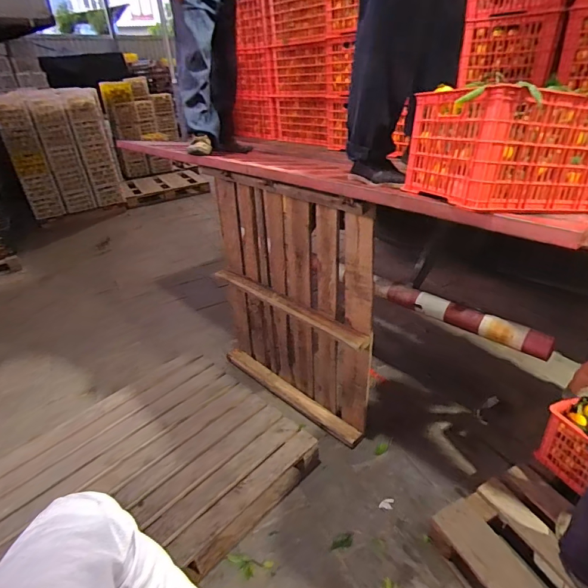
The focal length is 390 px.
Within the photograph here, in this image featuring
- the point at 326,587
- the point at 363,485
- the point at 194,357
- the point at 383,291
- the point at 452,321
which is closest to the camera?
the point at 326,587

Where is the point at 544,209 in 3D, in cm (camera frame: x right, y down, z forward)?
(63.8, -21.5, 98.9)

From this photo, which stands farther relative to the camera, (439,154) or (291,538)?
(291,538)

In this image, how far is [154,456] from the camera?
172.6cm

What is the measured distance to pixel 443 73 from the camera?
4.109 ft

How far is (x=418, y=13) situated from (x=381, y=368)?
171.4 centimetres

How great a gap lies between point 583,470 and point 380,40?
1.568 metres

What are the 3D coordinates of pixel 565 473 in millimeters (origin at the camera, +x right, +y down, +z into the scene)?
(1008, 668, 1445)

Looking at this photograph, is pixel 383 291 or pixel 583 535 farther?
pixel 383 291

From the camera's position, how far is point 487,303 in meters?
2.290

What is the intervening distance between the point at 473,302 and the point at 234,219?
146.9 centimetres

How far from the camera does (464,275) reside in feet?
7.399

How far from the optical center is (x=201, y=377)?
2.125m

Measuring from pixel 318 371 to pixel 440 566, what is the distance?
904 millimetres

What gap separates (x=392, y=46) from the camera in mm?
1070

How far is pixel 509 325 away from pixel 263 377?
52.03 inches

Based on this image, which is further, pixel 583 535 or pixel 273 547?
pixel 273 547

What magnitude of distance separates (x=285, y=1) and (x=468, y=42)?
1.077 m

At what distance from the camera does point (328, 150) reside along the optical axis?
2133 mm

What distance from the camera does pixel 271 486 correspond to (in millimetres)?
1547

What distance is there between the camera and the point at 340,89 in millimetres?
1947

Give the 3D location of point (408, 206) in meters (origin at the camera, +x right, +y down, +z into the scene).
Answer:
(0.309, -0.238, 1.051)

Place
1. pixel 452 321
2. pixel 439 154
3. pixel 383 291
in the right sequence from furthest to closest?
1. pixel 383 291
2. pixel 452 321
3. pixel 439 154
